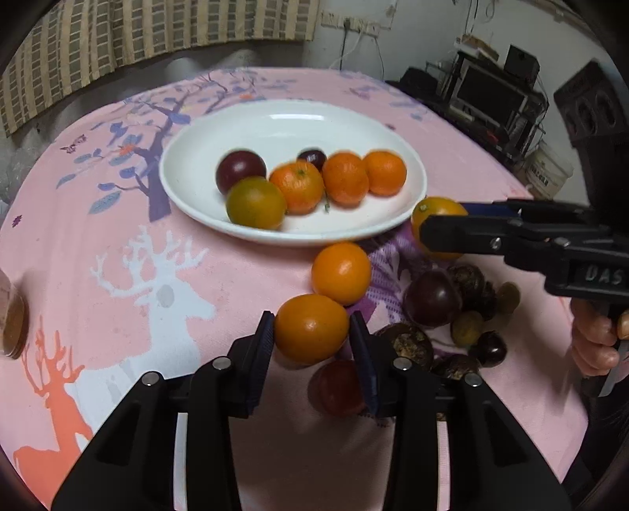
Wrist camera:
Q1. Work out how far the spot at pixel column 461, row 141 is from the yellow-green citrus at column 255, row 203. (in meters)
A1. Somewhere around 0.435 m.

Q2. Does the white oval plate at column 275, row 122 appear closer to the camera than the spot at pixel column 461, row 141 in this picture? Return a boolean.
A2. true

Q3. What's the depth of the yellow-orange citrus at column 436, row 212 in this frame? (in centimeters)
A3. I'd estimate 11.2 cm.

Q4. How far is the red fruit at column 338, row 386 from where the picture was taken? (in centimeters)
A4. It's 10.3 cm away.

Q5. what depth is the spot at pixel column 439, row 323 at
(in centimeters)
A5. It's roughly 13.1 cm from the lens.

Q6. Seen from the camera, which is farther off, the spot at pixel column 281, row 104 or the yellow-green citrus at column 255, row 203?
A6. The spot at pixel column 281, row 104 is more distant.

